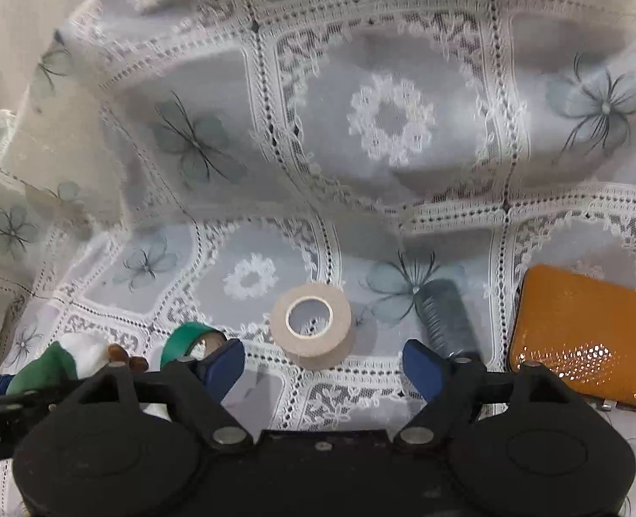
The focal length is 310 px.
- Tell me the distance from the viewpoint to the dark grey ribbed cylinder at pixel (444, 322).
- Estimated at 0.177 m.
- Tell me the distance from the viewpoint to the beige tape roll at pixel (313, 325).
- Estimated at 0.158 m.
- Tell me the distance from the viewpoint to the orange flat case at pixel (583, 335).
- Estimated at 0.137 m.
